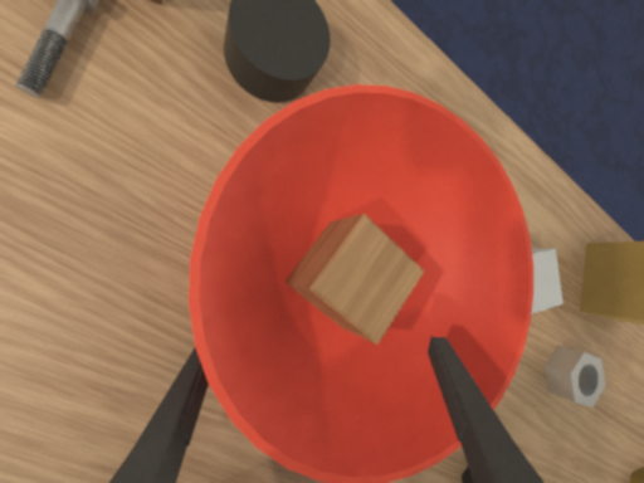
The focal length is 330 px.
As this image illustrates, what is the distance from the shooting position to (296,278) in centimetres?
14.4

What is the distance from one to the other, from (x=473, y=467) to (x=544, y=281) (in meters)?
0.122

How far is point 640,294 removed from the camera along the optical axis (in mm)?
211

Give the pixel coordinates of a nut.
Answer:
(567, 372)

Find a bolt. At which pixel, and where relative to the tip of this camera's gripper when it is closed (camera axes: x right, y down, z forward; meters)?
[52, 45], offset (-0.100, -0.115, -0.013)

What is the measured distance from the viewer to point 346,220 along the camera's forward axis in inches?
5.69

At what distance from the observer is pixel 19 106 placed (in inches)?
4.94

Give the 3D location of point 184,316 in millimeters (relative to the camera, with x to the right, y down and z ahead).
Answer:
(-60, 32, 144)

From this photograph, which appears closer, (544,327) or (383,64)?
(383,64)

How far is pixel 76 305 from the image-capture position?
0.130 meters

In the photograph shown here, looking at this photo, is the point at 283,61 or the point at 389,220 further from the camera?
the point at 389,220

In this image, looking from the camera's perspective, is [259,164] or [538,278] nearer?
[259,164]

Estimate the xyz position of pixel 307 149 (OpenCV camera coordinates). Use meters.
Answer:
(-0.006, -0.039, 0.140)

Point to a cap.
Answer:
[276,47]

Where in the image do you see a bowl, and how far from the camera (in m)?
[302, 355], 0.154 m

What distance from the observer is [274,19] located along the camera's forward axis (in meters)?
0.140

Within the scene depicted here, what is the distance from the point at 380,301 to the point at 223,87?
120 millimetres

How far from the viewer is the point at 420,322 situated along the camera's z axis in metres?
0.176

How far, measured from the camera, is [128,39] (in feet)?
0.459

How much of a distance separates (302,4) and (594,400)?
0.948 ft

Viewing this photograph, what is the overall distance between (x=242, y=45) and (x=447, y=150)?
0.100 meters

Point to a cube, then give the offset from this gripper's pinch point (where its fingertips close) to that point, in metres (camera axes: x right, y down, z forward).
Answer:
(356, 277), offset (0.013, -0.029, -0.007)
